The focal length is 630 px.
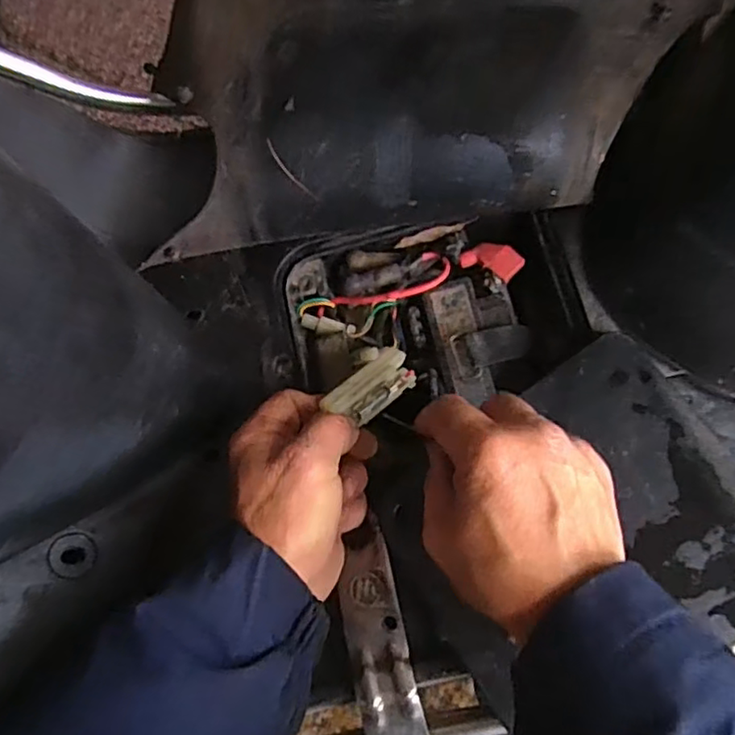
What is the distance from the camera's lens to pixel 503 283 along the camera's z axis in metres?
0.433

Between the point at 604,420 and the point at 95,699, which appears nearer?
the point at 95,699

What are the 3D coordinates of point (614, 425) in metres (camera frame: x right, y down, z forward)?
(0.140, 0.033, 0.358)

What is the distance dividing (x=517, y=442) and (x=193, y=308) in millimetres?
272

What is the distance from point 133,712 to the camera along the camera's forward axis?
25.4cm

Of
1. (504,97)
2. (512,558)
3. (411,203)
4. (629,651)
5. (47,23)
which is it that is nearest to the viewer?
(629,651)

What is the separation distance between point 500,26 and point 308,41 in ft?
0.361

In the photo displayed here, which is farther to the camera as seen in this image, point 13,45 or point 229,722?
point 13,45

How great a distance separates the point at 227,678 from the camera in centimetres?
26.9

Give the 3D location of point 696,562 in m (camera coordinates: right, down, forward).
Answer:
(0.174, 0.103, 0.333)

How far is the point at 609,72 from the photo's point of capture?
34.0cm

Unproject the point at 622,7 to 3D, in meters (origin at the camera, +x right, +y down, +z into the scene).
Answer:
(0.139, -0.196, 0.345)

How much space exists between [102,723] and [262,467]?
124mm

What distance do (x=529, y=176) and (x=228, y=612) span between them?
280mm

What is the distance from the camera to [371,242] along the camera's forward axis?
45.6cm

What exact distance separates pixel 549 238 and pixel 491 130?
4.15 inches

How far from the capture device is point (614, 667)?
0.723 feet

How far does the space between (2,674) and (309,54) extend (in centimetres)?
36.9

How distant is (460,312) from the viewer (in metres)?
0.434

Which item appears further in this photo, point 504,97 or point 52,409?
point 504,97

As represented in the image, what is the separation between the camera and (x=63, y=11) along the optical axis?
3.143ft

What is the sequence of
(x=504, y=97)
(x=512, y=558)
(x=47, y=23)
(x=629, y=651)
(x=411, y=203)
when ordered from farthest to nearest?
1. (x=47, y=23)
2. (x=411, y=203)
3. (x=504, y=97)
4. (x=512, y=558)
5. (x=629, y=651)

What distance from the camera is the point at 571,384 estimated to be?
0.370m
